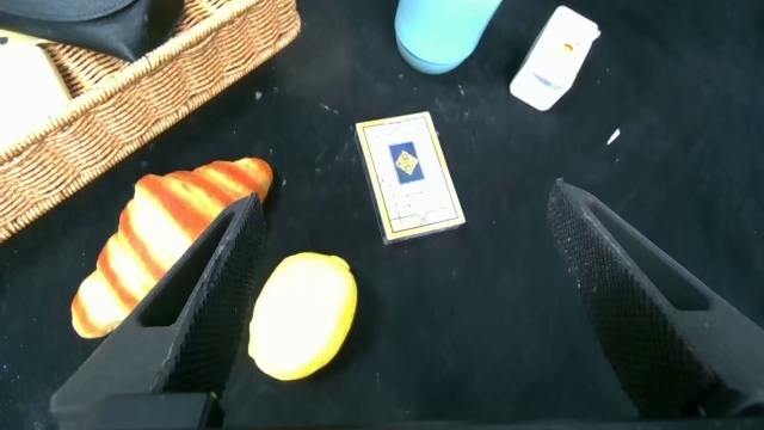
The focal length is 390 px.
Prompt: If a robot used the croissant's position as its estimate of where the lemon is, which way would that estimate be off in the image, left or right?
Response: left

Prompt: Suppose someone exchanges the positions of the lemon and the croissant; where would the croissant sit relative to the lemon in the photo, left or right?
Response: right

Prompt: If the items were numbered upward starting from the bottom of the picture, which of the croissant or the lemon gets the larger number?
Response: the croissant

